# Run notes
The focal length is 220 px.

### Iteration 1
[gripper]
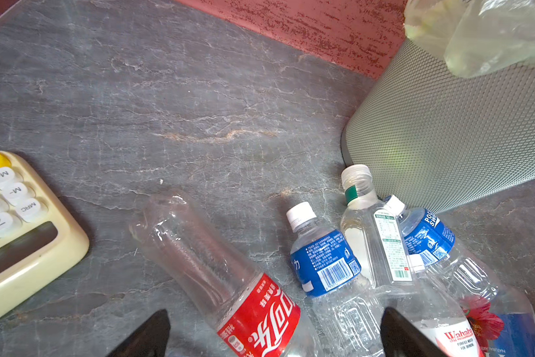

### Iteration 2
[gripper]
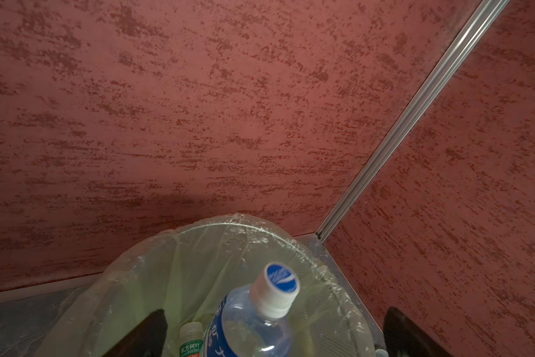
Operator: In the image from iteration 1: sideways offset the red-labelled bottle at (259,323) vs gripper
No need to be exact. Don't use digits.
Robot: one centimetre to the left
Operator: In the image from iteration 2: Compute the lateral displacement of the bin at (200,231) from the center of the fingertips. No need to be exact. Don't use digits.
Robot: nine centimetres to the left
